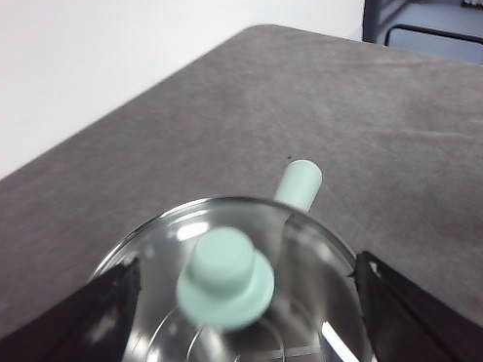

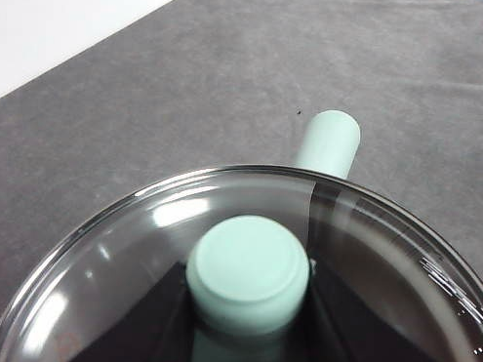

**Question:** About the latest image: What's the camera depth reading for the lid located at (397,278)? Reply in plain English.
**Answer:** The lid located at (397,278) sits about 6.7 in away.

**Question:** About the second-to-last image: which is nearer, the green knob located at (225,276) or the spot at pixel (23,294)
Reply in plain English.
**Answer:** Looks like the green knob located at (225,276).

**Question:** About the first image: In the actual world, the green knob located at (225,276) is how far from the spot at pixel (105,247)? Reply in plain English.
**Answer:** Around 11.4 in, point to point.

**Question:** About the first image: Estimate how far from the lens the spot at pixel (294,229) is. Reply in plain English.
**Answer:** Maybe 11.6 in.

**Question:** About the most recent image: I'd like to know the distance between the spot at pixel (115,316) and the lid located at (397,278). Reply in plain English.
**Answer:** Close to 4.3 in.

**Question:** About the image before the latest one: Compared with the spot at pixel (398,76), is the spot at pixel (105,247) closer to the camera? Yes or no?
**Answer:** Yes.

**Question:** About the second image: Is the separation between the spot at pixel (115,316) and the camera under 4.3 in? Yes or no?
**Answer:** No.

